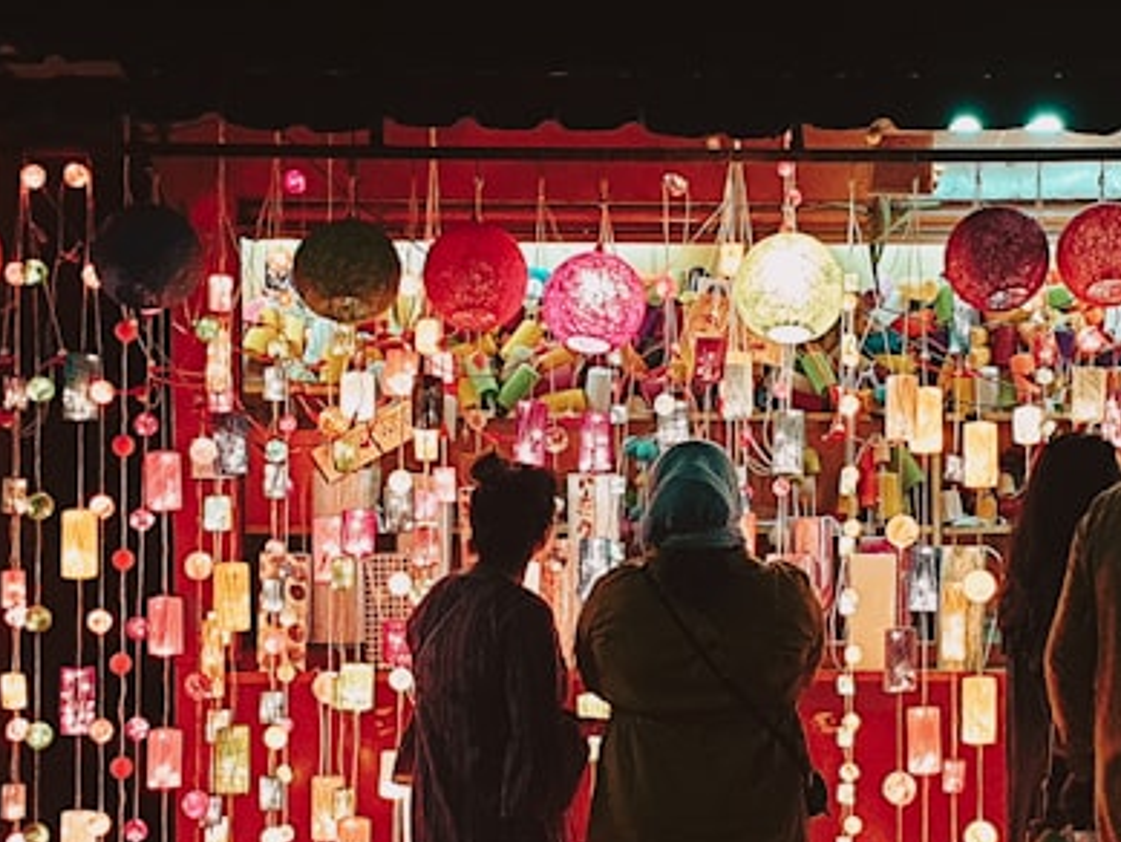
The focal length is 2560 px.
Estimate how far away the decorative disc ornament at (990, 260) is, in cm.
588.7
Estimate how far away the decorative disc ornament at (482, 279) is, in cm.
588.7
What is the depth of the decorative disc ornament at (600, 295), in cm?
612.5
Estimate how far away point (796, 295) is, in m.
5.93
